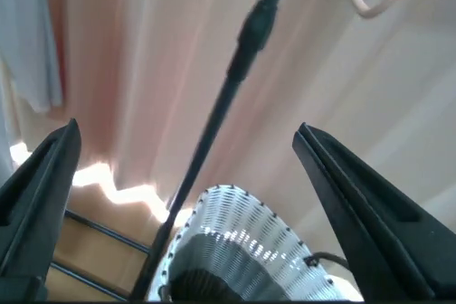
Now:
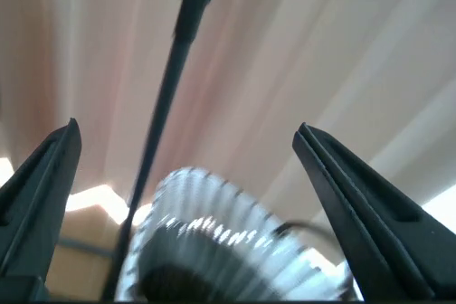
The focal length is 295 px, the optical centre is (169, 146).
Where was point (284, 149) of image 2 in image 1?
hidden
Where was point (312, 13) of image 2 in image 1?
[372, 48]
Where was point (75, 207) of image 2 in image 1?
[122, 202]
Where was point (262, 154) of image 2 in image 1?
[306, 177]
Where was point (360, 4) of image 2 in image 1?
[426, 42]
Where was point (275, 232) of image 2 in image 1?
[306, 259]
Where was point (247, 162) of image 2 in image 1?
[290, 183]
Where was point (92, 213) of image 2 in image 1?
[137, 208]
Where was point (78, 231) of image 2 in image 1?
[122, 223]
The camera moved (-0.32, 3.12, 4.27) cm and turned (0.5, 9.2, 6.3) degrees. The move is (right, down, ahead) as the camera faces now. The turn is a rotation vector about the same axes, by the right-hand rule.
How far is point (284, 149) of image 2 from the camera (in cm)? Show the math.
Same point in image 1: hidden, so can't triangulate
Estimated depth ≈ 67.3 cm
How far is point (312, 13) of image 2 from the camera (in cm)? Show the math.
Same point in image 1: (372, 48)
Lens distortion: small
Without the rotation = (372, 48) rotated by (-0.5, -9.2, -6.3) degrees = (298, 42)
Disparity in y = 42 - 13 = 29 px
Pixels from centre = 42 - 146 = -104 px
Depth = (focal length · move down - pixels from centre · move ahead) / disparity = (295 · 3.12 - (-104) · 4.27) / 29 = (920.4 - (-444.08)) / 29 = 1364.48 / 29 = 47.1 cm
